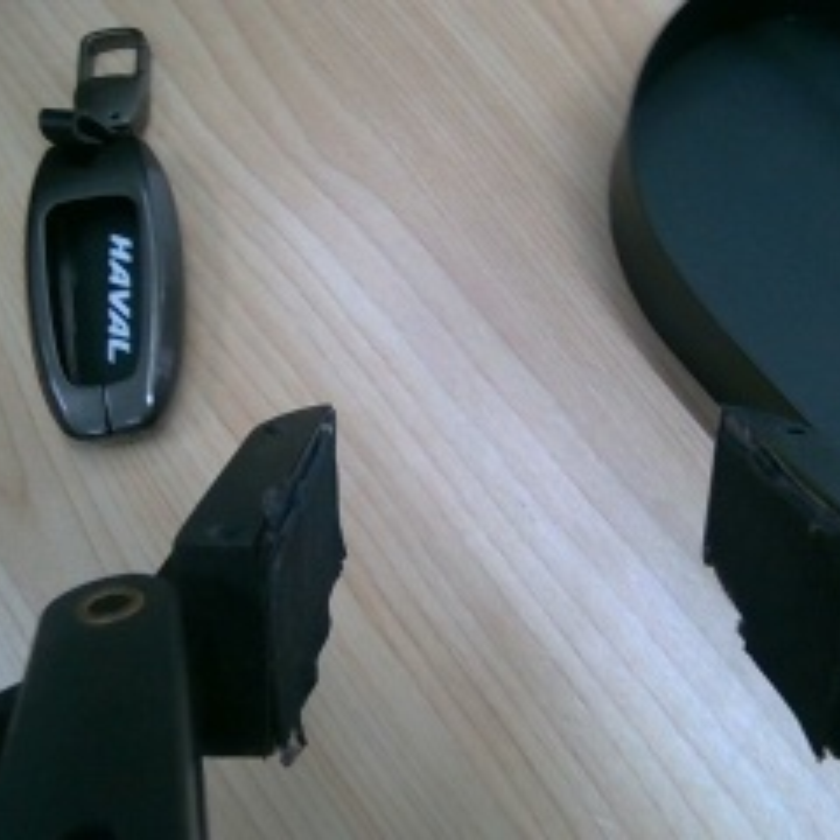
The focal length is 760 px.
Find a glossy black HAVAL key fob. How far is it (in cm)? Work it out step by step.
Pixel: (103, 257)
Edges: (28, 237), (175, 229)
Size in the image = √((175 - 28)² + (237 - 229)²) = 147 px
Physical size ≈ 3.9 cm
Depth = focal length × physical size / size in the image = 760 × 3.9 / 147 = 20.2 cm
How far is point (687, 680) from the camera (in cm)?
18.9
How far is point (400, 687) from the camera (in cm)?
18.7
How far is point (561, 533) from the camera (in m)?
0.20
